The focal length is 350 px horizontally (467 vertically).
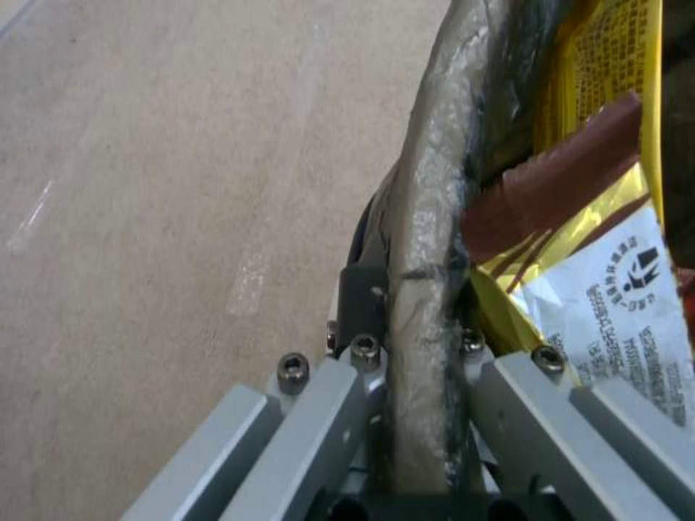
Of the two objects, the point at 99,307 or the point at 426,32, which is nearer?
the point at 99,307

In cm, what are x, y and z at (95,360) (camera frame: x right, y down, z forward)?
(-34.1, 10.0, 48.2)

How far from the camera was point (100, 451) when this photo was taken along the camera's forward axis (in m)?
0.434

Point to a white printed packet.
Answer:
(623, 318)

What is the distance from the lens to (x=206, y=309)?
49.0cm

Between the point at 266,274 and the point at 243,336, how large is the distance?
7.2 centimetres

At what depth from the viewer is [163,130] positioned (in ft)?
2.116

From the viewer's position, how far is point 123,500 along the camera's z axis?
16.02 inches

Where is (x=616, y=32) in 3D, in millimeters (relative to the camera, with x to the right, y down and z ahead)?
(98, -62, 126)

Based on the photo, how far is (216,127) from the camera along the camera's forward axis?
24.87 inches

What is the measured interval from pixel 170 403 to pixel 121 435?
6.5 cm

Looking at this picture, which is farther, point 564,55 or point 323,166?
point 323,166

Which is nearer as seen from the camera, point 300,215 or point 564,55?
point 564,55

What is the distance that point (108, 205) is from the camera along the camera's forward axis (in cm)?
58.9

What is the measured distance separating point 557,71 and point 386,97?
0.489 meters

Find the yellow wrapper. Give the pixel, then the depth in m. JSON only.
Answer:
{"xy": [608, 86], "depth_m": 0.127}

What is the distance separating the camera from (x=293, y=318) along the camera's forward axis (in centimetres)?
46.9

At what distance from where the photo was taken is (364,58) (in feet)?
2.180

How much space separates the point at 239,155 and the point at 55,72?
1.647 feet
